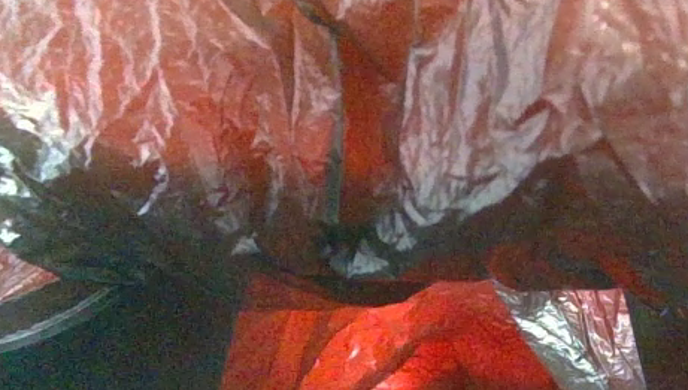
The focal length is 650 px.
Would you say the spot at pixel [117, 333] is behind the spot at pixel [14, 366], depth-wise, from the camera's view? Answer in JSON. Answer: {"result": true}
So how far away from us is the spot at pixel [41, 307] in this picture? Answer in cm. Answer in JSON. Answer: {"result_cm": 9.1}
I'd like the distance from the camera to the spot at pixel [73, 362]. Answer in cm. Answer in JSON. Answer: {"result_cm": 8.4}
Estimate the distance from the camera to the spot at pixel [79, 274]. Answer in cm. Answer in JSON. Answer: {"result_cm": 9.7}
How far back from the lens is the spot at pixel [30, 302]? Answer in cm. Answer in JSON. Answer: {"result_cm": 9.4}
